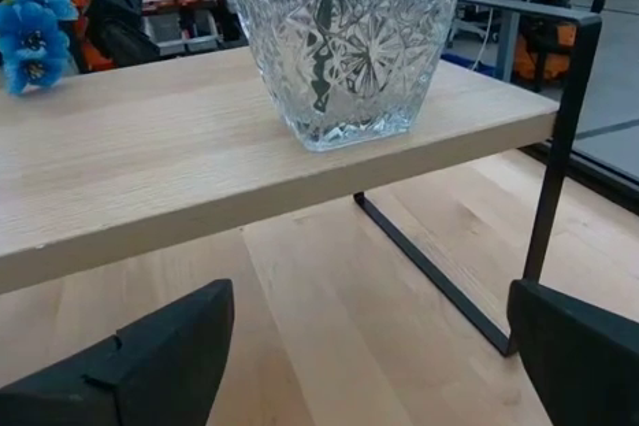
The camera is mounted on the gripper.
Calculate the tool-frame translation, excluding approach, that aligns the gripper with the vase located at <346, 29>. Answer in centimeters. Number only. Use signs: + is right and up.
[-0.4, 6.3]

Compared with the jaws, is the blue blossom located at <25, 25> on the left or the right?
left

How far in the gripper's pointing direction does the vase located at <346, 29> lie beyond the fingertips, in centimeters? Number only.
4.7

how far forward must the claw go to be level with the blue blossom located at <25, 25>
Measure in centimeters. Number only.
16.2

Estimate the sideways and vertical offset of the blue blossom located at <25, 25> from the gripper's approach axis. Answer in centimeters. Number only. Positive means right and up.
[-17.2, 7.1]

